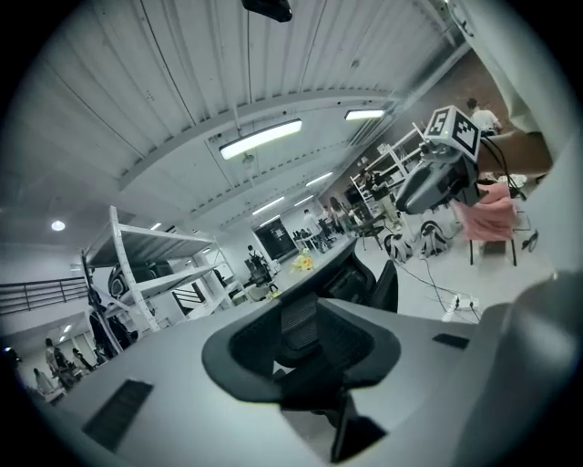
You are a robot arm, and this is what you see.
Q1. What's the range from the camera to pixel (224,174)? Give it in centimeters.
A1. roughly 241 centimetres

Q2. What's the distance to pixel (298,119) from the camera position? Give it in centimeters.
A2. roughly 161 centimetres

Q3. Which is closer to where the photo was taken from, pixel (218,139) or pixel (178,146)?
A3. pixel (178,146)

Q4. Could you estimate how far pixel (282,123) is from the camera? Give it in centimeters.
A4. roughly 156 centimetres

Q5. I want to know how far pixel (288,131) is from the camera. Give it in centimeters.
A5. roughly 172 centimetres

